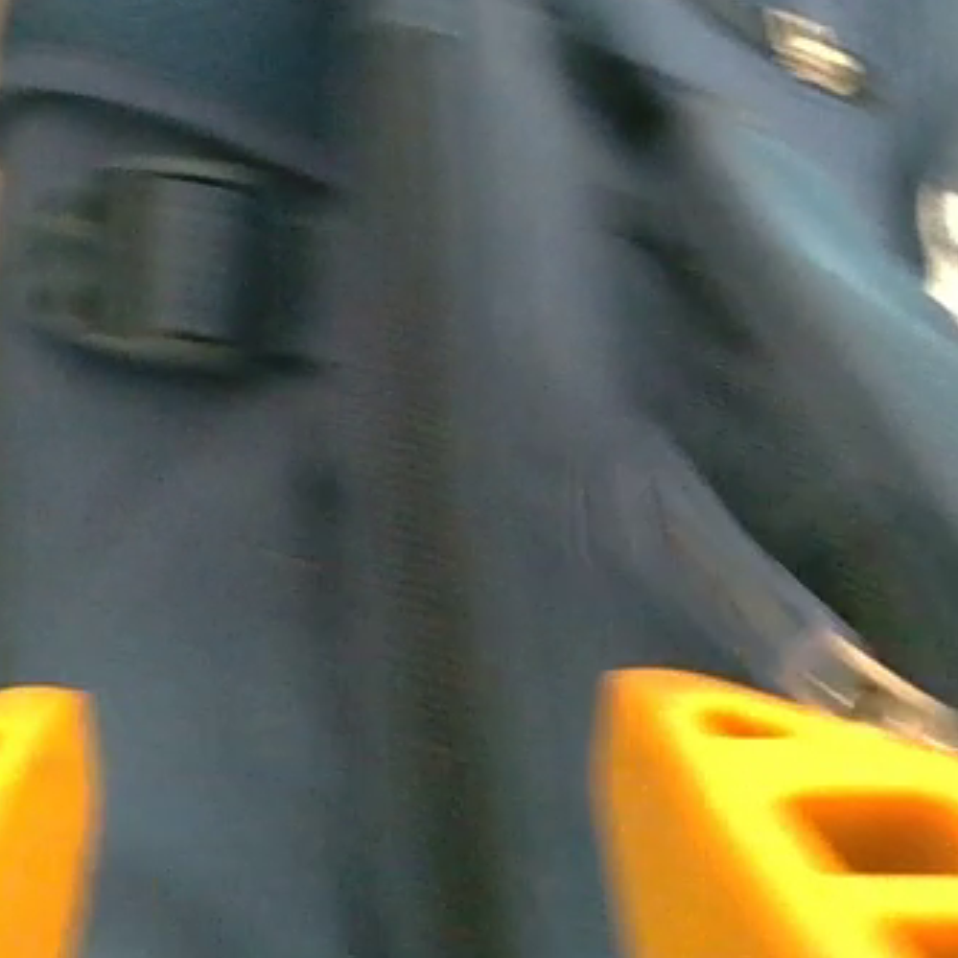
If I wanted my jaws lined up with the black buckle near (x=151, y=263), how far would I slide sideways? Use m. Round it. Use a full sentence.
The left/right displacement of the black buckle near (x=151, y=263) relative to the tool tip is 0.03 m to the left.
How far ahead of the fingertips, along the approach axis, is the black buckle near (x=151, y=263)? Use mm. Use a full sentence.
In the gripper's forward direction, the gap from the tips to the black buckle near (x=151, y=263) measures 103 mm.
